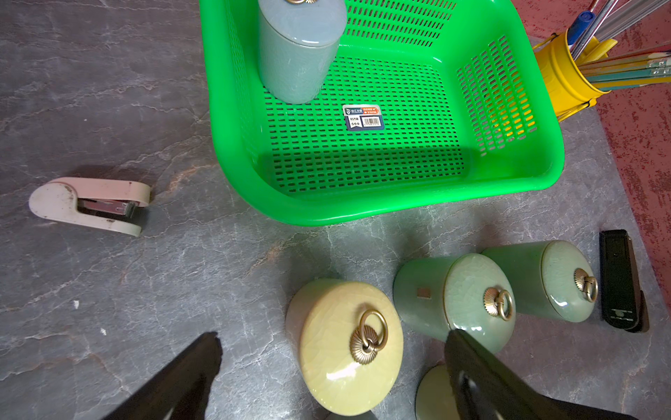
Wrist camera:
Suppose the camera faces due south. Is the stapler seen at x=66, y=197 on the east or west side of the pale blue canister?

East.

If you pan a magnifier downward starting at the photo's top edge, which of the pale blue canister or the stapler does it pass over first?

The pale blue canister.

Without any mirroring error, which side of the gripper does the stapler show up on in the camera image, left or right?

Left.

